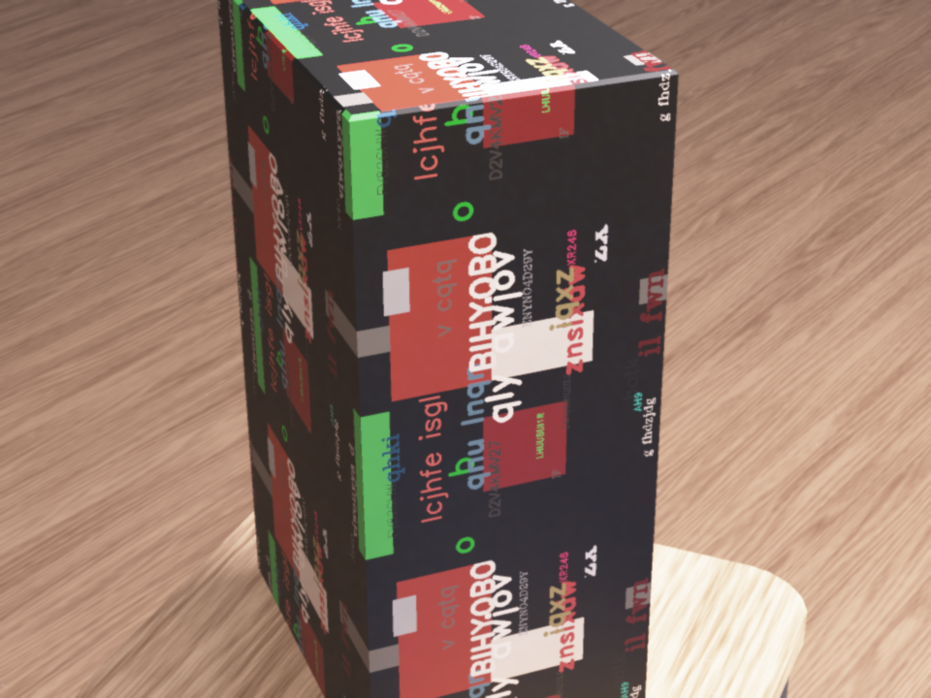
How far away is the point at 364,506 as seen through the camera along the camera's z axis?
35.8 cm

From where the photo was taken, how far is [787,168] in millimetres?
1295

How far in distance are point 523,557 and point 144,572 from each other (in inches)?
20.04

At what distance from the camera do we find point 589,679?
0.402 meters

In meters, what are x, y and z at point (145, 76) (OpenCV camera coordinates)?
(-0.261, -0.223, 1.475)

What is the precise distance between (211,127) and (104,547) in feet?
1.845

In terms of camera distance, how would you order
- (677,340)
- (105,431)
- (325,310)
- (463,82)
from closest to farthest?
1. (463,82)
2. (325,310)
3. (105,431)
4. (677,340)

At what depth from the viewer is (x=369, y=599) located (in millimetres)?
369

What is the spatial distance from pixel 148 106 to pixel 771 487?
0.688 meters

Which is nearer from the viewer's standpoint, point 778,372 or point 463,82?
point 463,82

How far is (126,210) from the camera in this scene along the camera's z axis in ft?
4.048

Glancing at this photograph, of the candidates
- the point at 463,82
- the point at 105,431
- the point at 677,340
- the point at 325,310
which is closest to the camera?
the point at 463,82

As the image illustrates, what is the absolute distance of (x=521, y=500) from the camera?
0.373 meters

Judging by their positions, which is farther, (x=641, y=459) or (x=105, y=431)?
(x=105, y=431)

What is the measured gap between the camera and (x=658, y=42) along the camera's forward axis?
5.067ft

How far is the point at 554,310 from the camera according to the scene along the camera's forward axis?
13.96 inches

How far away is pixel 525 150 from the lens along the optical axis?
0.336m

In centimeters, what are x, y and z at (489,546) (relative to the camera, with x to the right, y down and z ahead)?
(0.5, 4.1, 37.5)

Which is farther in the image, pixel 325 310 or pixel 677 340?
pixel 677 340

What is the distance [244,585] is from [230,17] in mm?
152

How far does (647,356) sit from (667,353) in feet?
2.247

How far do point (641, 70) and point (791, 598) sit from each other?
0.564 feet

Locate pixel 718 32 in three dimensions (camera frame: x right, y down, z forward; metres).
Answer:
(0.219, -0.275, 1.567)
